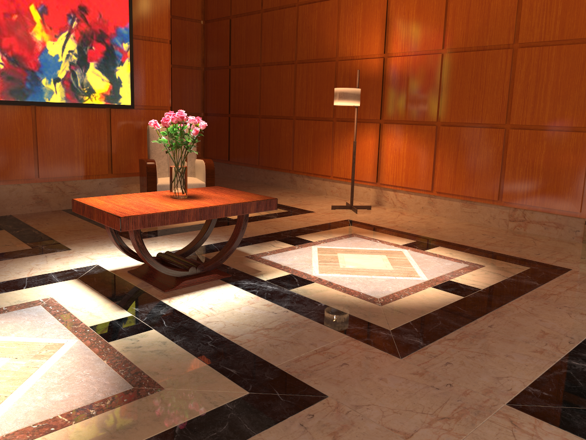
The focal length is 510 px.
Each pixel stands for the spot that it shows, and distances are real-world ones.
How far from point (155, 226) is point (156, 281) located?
0.56 metres

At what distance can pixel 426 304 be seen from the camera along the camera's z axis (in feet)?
10.2

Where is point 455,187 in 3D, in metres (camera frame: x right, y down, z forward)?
(1.83, -0.14, 5.71)

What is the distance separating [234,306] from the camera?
2.99 m

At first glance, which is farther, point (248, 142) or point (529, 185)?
point (248, 142)

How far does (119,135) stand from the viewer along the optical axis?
5911 millimetres

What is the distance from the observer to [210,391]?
208cm

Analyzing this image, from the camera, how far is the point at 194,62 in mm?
8915

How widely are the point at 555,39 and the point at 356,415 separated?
14.2 ft

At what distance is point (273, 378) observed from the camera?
7.17 ft

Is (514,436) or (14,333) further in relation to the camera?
(14,333)

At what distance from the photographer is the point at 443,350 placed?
8.20ft

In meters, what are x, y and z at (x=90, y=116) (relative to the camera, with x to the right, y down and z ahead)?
(-2.26, -0.93, 5.66)

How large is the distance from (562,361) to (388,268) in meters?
1.54

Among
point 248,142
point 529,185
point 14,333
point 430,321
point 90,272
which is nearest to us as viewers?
point 14,333

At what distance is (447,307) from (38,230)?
3673mm

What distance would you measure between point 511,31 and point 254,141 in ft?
14.0

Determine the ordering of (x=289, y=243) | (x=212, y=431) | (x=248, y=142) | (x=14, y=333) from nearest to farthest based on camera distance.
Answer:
1. (x=212, y=431)
2. (x=14, y=333)
3. (x=289, y=243)
4. (x=248, y=142)

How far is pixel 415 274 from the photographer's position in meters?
3.70

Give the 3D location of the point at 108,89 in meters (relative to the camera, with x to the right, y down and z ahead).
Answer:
(-2.07, -1.23, 5.69)

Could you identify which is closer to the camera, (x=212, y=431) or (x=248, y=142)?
(x=212, y=431)

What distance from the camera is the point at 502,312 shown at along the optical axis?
302 cm

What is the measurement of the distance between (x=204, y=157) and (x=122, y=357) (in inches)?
285
